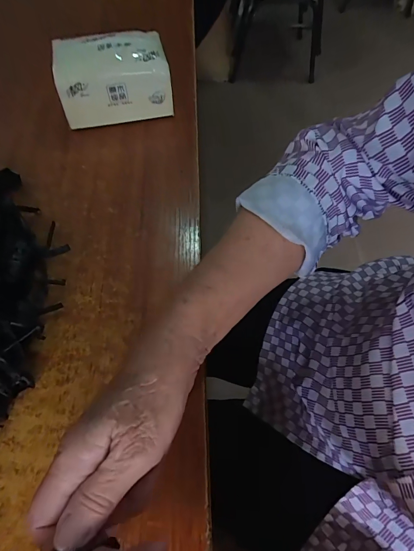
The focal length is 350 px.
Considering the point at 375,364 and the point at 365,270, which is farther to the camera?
the point at 365,270

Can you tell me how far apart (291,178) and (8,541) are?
1.084ft

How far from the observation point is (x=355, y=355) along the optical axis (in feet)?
1.053

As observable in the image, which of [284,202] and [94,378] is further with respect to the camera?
[94,378]

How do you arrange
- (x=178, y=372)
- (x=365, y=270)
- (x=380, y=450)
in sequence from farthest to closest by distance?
(x=365, y=270)
(x=380, y=450)
(x=178, y=372)

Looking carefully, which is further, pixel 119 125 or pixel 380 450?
pixel 119 125

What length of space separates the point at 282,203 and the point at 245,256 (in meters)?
0.052

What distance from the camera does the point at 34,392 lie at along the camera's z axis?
0.285 metres

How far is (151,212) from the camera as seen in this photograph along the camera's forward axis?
38.5cm

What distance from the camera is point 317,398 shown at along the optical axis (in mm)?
347

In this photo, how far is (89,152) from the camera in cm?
42.7

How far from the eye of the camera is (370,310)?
1.135 ft

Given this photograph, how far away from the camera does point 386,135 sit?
9.25 inches

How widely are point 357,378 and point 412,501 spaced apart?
9.4 centimetres

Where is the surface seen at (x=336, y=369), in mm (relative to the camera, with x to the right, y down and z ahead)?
(126, 92, 336)

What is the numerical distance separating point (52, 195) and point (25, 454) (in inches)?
10.45

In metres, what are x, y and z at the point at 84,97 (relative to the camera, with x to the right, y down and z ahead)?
(-0.145, -0.210, 0.408)

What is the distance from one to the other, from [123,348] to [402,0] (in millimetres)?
1897

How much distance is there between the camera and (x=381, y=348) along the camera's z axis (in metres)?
0.293

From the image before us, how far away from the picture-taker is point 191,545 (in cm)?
23.5

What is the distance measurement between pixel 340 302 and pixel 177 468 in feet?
0.807

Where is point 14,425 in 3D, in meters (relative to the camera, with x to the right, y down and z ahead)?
(-0.152, 0.119, 0.273)

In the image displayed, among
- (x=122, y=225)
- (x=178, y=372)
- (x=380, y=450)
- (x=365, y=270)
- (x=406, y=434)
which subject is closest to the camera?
(x=178, y=372)
